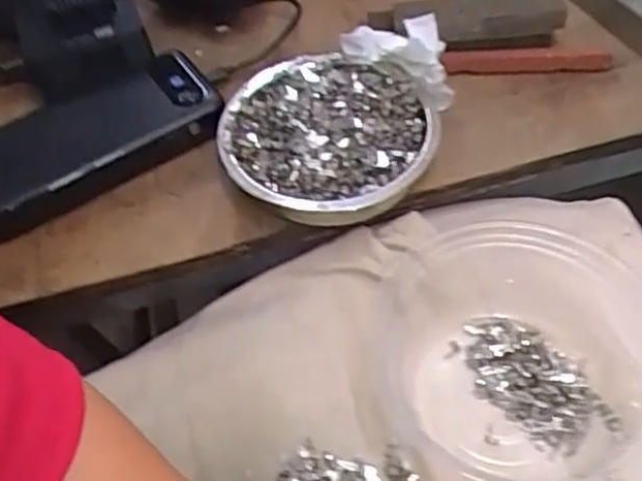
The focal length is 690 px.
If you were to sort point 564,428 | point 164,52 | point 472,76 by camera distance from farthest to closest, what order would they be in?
point 164,52 → point 472,76 → point 564,428

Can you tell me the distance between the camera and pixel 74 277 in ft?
1.23

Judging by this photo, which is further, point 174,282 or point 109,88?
point 109,88

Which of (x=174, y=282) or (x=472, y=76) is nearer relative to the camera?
(x=174, y=282)

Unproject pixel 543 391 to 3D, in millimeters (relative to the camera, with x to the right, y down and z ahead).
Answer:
(111, 76, 339)

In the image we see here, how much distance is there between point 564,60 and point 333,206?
0.627 ft

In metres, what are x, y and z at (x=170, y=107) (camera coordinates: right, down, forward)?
(-0.093, -0.082, 0.426)

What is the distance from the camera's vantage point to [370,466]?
1.040ft

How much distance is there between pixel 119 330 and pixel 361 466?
20.3 centimetres

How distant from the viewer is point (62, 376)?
0.23 m

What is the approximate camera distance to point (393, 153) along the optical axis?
385 millimetres

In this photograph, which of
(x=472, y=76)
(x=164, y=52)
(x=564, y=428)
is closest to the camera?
(x=564, y=428)

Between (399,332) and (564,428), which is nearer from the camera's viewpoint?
(564,428)

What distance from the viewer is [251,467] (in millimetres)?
325

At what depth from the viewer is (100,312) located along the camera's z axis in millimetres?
443

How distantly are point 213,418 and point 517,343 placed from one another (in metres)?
0.16

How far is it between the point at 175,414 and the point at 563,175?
26.4cm

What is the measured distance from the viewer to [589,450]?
32.1 centimetres

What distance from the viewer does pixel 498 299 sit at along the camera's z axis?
36.1 cm

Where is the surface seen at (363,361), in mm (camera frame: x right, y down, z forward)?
(22, 64, 359)

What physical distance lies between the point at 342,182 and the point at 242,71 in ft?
0.36

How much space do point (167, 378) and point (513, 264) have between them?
19.4cm

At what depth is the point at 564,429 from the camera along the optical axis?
32.8 cm
